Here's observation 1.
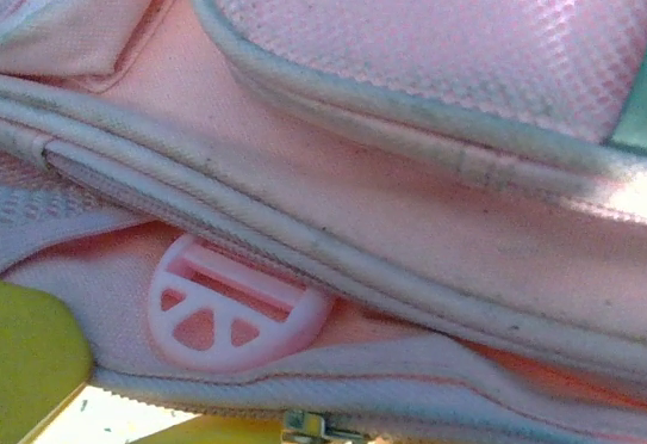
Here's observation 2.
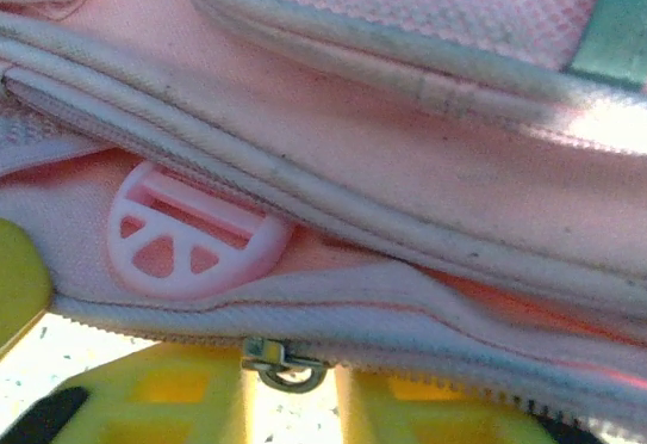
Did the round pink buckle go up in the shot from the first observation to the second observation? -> Yes.
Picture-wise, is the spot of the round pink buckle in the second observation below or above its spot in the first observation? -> Above.
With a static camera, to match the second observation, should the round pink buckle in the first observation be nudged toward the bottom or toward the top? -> Toward the top.
